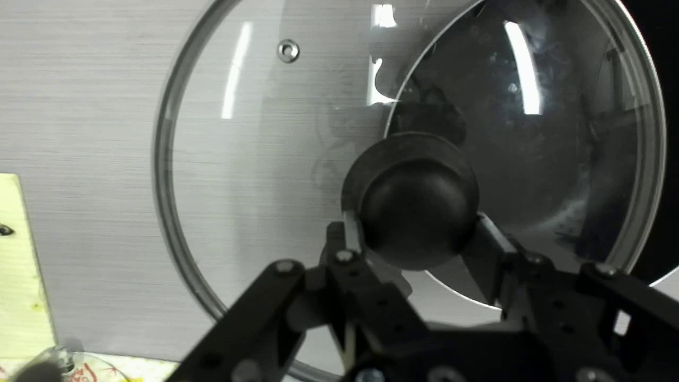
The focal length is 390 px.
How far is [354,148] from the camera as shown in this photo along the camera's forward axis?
381 mm

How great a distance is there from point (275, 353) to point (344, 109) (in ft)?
0.962

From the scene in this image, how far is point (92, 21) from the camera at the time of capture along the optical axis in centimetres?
36.0

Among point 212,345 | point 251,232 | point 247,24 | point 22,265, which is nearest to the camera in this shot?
point 212,345

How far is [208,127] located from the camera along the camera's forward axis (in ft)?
1.262

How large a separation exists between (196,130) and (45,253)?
0.250m

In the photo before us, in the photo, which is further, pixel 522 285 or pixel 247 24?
pixel 247 24

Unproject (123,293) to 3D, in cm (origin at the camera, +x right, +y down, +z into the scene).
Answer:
(-25.8, 12.0, 46.3)

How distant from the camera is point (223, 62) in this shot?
0.363 meters

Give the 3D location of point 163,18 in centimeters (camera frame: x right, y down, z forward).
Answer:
(-16.1, -15.8, 35.4)

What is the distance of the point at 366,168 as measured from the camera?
158 mm

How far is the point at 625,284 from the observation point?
11.2cm

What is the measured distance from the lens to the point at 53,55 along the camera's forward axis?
0.373 meters

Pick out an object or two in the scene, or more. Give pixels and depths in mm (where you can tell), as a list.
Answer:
- lid (254, 158): 392 mm
- pot (671, 223)

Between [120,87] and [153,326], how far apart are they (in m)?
0.284

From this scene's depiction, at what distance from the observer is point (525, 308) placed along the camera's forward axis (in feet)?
0.321

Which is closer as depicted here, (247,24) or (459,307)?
(247,24)

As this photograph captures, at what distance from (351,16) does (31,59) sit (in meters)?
0.311
